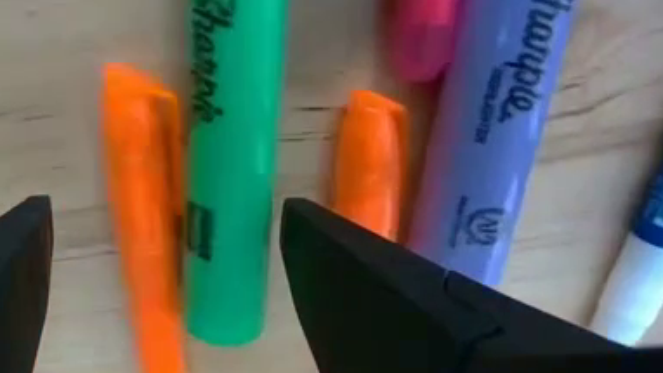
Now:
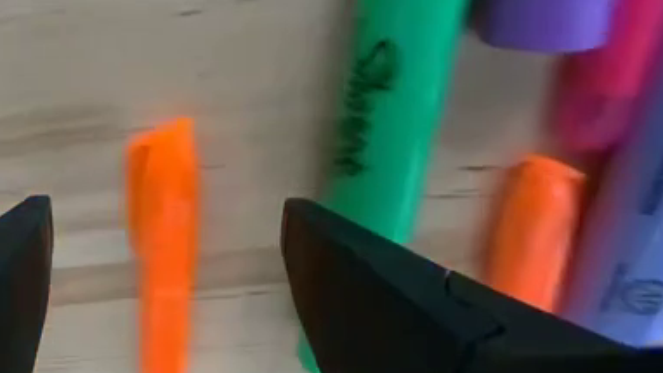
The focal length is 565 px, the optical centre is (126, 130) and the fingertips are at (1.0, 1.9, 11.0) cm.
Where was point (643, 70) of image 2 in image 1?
out of view
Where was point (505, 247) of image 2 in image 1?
[345, 187]
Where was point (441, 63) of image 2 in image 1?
out of view
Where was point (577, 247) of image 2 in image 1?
[415, 182]
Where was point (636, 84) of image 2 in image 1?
[450, 9]
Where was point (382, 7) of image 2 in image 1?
out of view
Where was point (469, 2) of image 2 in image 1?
out of view
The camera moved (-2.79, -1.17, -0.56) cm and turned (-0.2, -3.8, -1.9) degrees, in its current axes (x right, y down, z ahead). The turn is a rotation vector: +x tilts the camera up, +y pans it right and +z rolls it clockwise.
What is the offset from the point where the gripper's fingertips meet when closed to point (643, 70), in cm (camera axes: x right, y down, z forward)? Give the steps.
Same point in image 1: out of view, so can't triangulate
Estimated depth ≈ 9.9 cm
Right of the camera = (x - centre x) · depth / focal length = (643 - 126) · 9.9 / 565 = 9.1 cm
Down from the camera = (y - centre y) · depth / focal length = (70 - 130) · 9.9 / 565 = -1.1 cm
Offset = (right, down, depth) - fingertips = (9.1, -1.1, 9.9) - (1.0, 1.9, 11.0) = (8.1, -3.0, -1.1) cm
Between the fingers? no
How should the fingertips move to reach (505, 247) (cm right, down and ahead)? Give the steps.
Same point in image 1: (345, 187)
Lens distortion: small
Without the rotation = (345, 187) rotated by (0.2, 3.8, 1.9) degrees = (387, 195)
Parallax in x = 387 - 505 = -118 px
Pixels from centre = 387 - 126 = 261 px
Depth = (focal length · move right - pixels from centre · move ahead) / parallax = (565 · (-2.79) - 261 · (-0.56)) / (-118) = (-1576.35 - (-146.16)) / (-118) = -1430.19 / (-118) = 12.1 cm
Right of the camera ≈ 8.3 cm
Down from the camera ≈ 2.5 cm
Offset = (right, down, depth) - fingertips = (8.3, 2.5, 12.1) - (1.0, 1.9, 11.0) = (7.3, 0.6, 1.1) cm
Between the fingers? no
